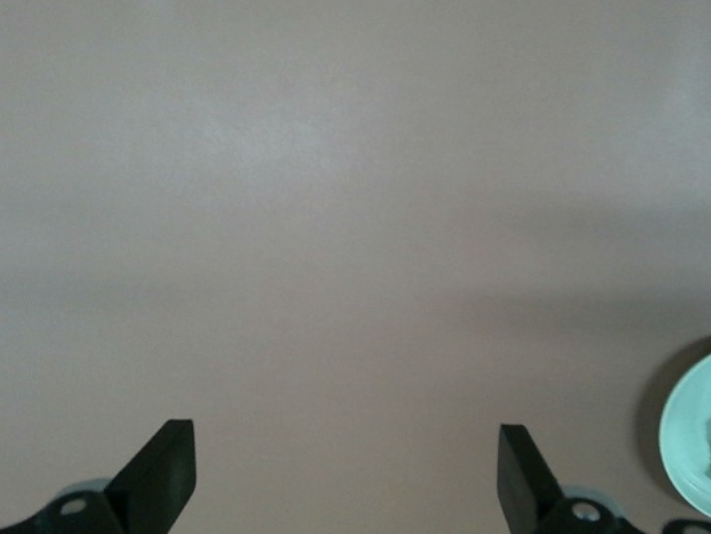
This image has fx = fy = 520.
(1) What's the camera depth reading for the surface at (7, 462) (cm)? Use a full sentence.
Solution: The surface at (7, 462) sits 63.4 cm from the camera.
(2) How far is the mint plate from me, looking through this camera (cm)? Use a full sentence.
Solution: Measured from the camera, the mint plate is 50.4 cm away.
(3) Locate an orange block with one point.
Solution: I'd need a view that shows the orange block, and this one doesn't.
